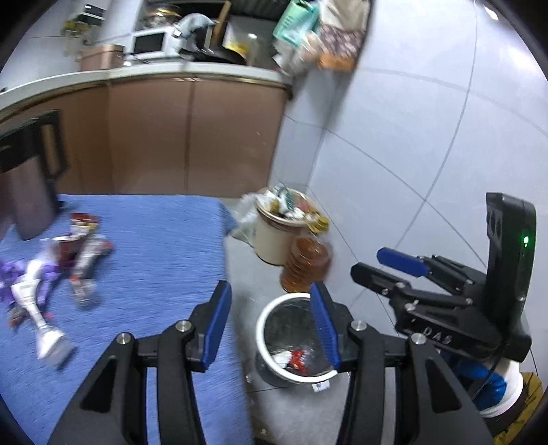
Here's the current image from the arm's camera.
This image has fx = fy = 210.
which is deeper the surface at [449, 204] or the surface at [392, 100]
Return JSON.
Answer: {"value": "surface at [392, 100]"}
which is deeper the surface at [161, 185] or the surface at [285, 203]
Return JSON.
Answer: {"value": "surface at [161, 185]"}
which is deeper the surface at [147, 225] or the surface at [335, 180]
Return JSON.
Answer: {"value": "surface at [335, 180]"}
